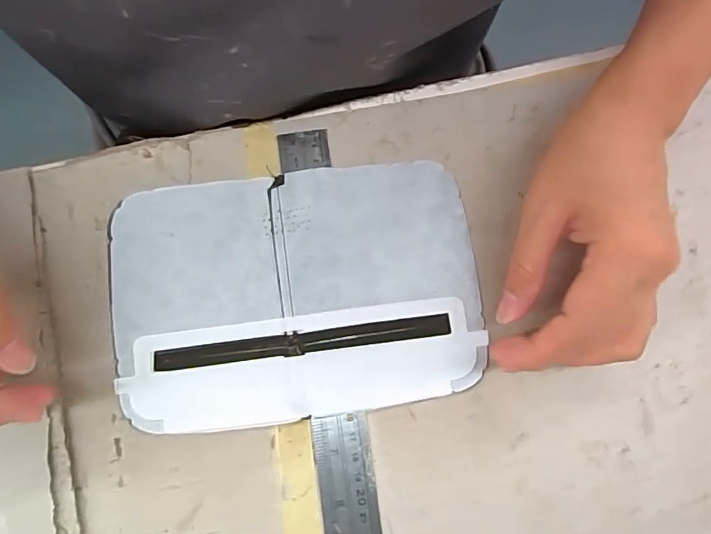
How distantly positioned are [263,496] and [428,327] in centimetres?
12.3

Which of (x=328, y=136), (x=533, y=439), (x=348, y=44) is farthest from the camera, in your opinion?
(x=328, y=136)

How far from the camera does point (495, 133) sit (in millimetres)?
291

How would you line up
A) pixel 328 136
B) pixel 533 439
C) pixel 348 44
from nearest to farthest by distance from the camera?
pixel 348 44 < pixel 533 439 < pixel 328 136

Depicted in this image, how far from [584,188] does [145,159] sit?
23.2cm

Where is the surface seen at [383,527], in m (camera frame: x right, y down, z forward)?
(0.014, 0.133, 0.255)

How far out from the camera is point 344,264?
27.7 centimetres

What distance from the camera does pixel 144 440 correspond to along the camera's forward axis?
0.853ft

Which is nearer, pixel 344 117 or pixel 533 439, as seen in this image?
pixel 533 439

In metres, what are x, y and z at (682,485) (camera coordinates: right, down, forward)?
(0.170, 0.113, 0.258)

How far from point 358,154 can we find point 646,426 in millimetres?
216

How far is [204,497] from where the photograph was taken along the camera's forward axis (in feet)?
0.838

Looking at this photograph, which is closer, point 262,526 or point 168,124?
point 262,526

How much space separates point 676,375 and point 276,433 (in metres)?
0.217

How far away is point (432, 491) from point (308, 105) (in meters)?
0.224

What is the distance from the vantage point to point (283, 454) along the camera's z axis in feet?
0.852

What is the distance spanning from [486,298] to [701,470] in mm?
142

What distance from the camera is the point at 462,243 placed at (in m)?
0.281

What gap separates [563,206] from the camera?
228 millimetres

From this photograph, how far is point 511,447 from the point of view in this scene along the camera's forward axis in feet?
0.855

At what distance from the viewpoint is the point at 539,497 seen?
25.6 centimetres

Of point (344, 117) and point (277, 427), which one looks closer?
point (277, 427)

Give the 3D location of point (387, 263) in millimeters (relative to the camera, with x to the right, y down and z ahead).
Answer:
(18, -2, 279)
